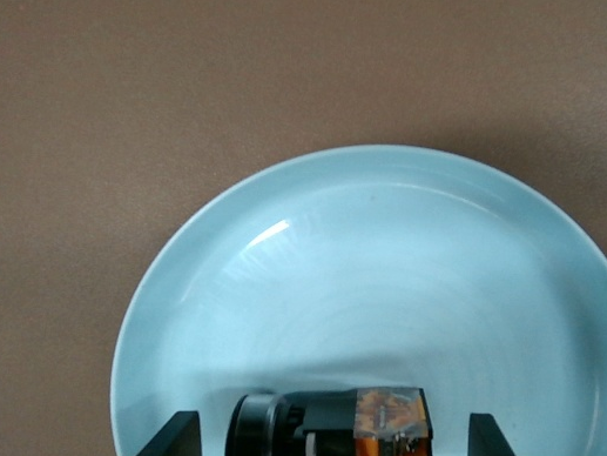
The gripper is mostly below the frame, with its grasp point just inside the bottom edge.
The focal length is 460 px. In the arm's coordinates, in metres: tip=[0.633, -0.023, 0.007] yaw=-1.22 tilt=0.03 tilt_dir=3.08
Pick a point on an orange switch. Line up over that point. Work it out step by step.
Orange switch: pixel (332, 451)
Going straight down, the gripper lands at: (334, 438)
Offset right in the image ≈ 0.001 m
Offset up in the image ≈ 0.006 m (as if seen from straight overhead; perspective puts the point's pixel below the landing spot)
Image right, in the arm's axes = (cos(yaw), sin(yaw)) = (cos(-1.22), sin(-1.22)) = (0.344, -0.939)
Image up, in the arm's axes = (-sin(yaw), cos(yaw)) = (0.939, 0.344)
Move = offset right × image right + offset up × image up = 0.001 × (0.344, -0.939) + 0.006 × (0.939, 0.344) = (0.006, 0.001) m
Goal = tip + move = (0.633, -0.023) + (0.006, 0.001) = (0.639, -0.022) m
Distance to move = √(0.006² + 0.001²) = 0.006 m
Lined up already (within 0.02 m)? 0.006 < 0.02, so yes
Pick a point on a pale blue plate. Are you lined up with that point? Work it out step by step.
Pale blue plate: pixel (382, 273)
Going straight down, the gripper lands at: (334, 438)
Offset right in the image ≈ 0.018 m
Offset up in the image ≈ 0.059 m
Image right, in the arm's axes = (cos(yaw), sin(yaw)) = (cos(-1.22), sin(-1.22)) = (0.344, -0.939)
Image up, in the arm's axes = (-sin(yaw), cos(yaw)) = (0.939, 0.344)
Move = offset right × image right + offset up × image up = 0.018 × (0.344, -0.939) + 0.059 × (0.939, 0.344) = (0.062, 0.003) m
Goal = tip + move = (0.633, -0.023) + (0.062, 0.003) = (0.695, -0.020) m
Distance to move = √(0.062² + 0.003²) = 0.062 m
Lined up (within 0.02 m)? 0.062 ≥ 0.02, so no
